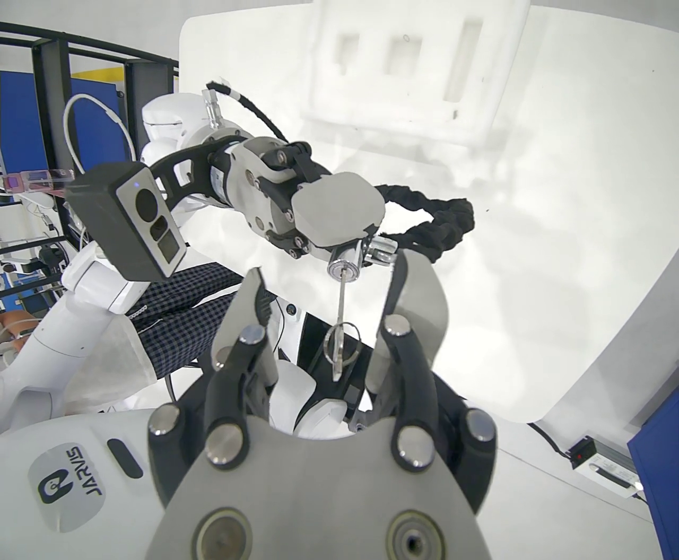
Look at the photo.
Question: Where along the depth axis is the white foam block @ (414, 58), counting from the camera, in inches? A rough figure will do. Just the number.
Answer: 13

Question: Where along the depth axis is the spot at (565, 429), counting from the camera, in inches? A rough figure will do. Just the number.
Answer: 39

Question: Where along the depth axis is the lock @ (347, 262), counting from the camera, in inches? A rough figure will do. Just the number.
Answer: 5

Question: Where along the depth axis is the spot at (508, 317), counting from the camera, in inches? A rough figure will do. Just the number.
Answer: 16

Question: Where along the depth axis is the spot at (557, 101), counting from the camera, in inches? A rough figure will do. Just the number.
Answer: 12

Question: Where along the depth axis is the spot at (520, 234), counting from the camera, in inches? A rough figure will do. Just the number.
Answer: 14

